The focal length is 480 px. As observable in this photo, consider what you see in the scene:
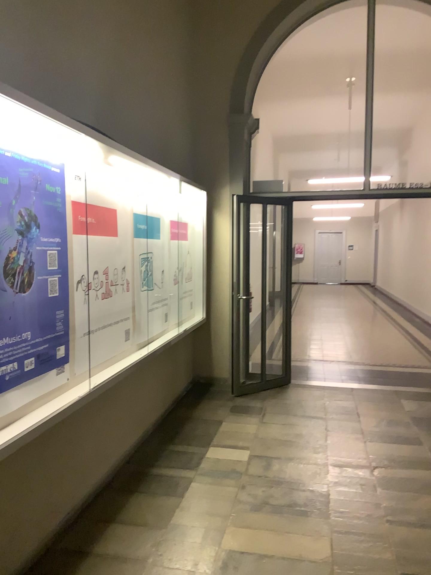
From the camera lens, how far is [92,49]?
2867mm

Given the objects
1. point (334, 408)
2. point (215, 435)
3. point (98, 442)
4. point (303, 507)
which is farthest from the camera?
point (334, 408)

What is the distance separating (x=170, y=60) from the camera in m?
4.26

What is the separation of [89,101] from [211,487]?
2.53m

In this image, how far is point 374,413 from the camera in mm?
4355

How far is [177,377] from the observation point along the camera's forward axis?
467 cm

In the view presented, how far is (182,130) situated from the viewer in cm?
455

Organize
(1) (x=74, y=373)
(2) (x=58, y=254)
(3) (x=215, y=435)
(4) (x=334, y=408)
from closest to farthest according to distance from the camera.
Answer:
(2) (x=58, y=254)
(1) (x=74, y=373)
(3) (x=215, y=435)
(4) (x=334, y=408)

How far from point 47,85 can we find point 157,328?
2.15 meters

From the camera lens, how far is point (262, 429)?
404 centimetres

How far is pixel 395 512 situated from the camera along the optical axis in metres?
2.80

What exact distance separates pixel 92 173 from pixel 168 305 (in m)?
1.72

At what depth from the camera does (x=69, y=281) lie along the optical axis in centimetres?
257

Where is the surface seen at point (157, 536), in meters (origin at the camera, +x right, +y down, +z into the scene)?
(-0.31, 1.38, 2.57)

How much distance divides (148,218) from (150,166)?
0.40m

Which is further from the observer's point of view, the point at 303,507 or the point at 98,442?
the point at 98,442

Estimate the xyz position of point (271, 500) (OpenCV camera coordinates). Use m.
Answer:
(0.35, 1.35, 2.92)

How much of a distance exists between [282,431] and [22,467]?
231cm

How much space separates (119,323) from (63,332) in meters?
0.79

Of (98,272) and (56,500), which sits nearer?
(56,500)

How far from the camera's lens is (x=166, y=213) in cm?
408

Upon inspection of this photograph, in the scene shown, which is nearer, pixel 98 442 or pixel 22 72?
pixel 22 72

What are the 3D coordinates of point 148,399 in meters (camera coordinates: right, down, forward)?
(-0.54, 0.97, 3.88)
